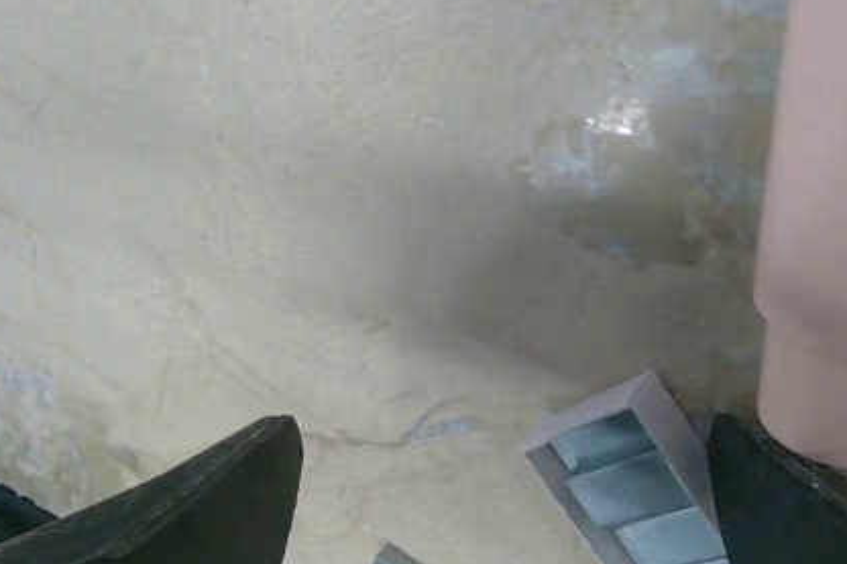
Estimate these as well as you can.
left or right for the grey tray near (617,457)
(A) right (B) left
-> A
